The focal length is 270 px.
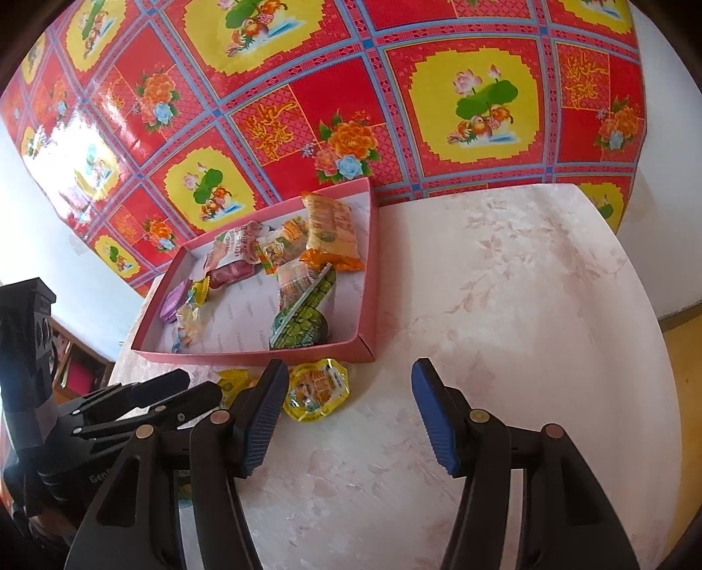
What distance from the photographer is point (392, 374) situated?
15.4 centimetres

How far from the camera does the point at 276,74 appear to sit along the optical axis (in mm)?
160

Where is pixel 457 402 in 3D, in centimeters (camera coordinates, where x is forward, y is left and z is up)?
(8.4, -3.7, -3.8)

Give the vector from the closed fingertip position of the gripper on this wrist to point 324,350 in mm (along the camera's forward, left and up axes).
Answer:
(19, 17, 5)

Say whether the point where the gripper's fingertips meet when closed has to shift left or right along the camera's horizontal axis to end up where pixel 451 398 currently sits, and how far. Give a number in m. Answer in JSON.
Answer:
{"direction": "right", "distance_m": 0.034}

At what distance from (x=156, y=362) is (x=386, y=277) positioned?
26.6 cm

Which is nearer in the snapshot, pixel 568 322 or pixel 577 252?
pixel 568 322

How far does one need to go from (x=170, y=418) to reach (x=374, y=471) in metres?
0.117

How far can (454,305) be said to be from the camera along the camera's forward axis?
0.165 m

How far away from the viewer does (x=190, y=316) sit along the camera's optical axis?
23.2 centimetres

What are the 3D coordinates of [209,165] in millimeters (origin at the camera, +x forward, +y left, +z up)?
(232, 149, 136)

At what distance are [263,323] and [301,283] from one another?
51mm

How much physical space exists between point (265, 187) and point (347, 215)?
0.100 metres

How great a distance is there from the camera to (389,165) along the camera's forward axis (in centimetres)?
22.9

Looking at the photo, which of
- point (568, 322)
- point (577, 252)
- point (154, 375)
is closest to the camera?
point (568, 322)

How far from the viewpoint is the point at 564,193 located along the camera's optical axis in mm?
182

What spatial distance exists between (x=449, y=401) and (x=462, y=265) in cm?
12.1

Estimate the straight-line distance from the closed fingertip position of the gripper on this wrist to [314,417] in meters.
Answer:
0.043

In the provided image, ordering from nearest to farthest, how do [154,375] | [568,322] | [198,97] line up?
[568,322], [198,97], [154,375]

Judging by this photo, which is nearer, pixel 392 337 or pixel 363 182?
pixel 392 337

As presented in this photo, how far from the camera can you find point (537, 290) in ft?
0.471

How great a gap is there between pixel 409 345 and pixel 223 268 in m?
0.193

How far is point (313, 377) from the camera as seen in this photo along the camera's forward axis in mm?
152

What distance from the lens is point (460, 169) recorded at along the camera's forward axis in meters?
0.220

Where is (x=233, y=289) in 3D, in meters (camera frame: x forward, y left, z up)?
(0.261, 0.123, 0.005)

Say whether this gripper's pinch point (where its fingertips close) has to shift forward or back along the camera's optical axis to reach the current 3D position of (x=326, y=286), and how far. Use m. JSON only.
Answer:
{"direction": "forward", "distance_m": 0.031}

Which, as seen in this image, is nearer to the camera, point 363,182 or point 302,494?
point 302,494
